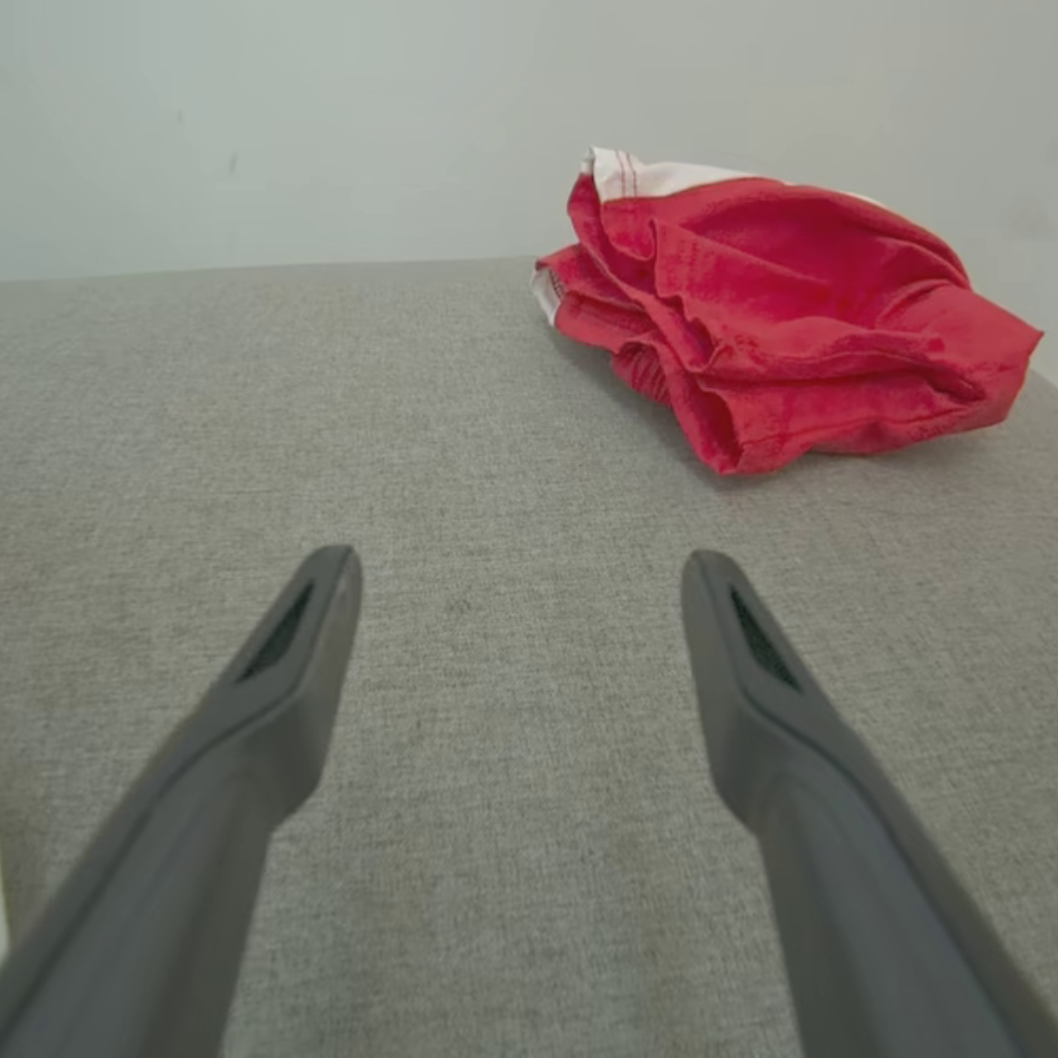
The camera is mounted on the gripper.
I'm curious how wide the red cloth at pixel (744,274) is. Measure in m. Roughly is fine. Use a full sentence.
The red cloth at pixel (744,274) is roughly 0.18 meters across.
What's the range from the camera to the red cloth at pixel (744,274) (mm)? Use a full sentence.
From where the picture was taken, the red cloth at pixel (744,274) is about 319 millimeters away.
